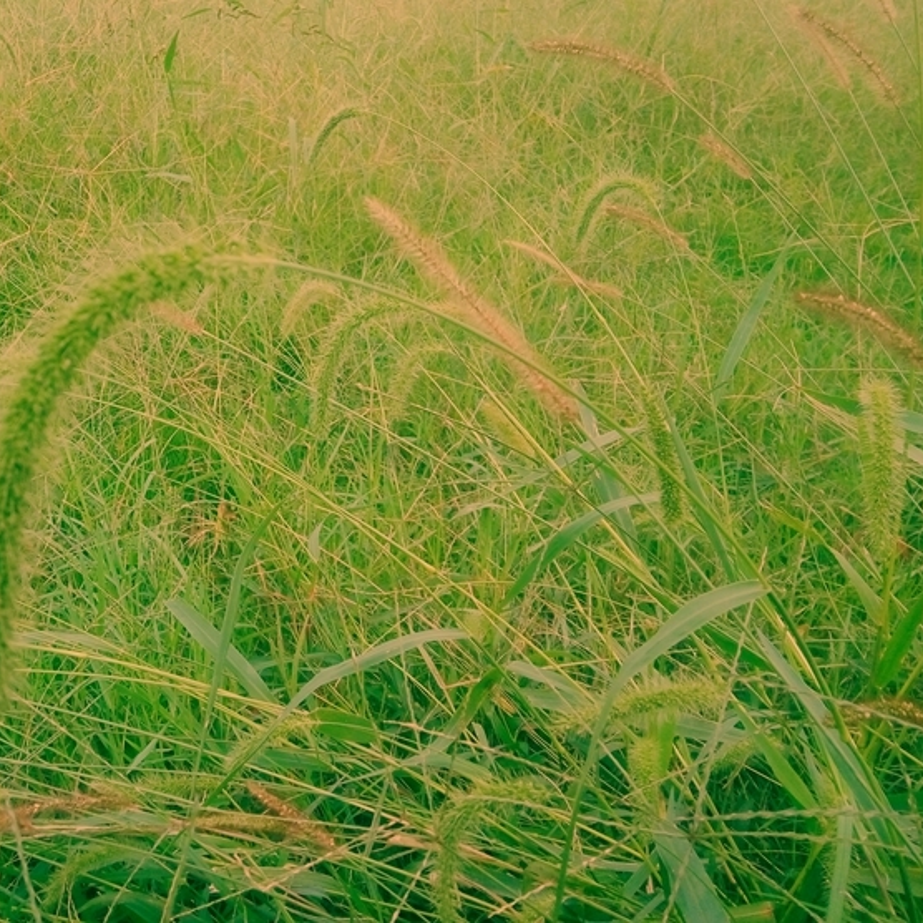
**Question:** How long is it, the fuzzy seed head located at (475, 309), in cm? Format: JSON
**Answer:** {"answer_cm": 10.1}

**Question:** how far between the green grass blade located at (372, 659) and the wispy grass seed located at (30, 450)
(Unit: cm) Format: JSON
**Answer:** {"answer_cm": 19.8}

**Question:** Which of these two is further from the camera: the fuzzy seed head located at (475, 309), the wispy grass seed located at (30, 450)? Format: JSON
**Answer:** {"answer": "fuzzy seed head"}

